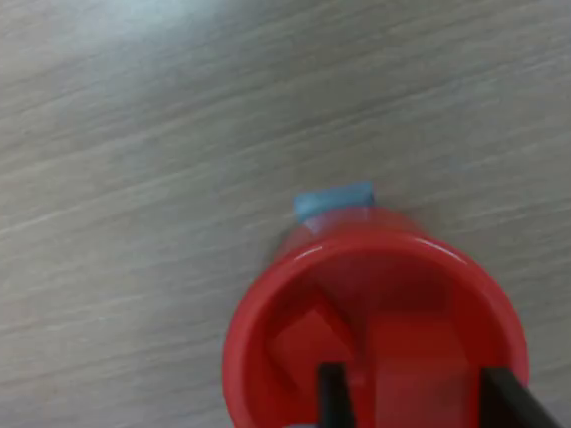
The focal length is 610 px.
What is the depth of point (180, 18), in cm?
24.3
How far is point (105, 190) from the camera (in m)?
0.258
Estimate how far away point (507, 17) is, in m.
0.239
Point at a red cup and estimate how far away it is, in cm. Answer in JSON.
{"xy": [360, 290], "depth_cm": 25.3}
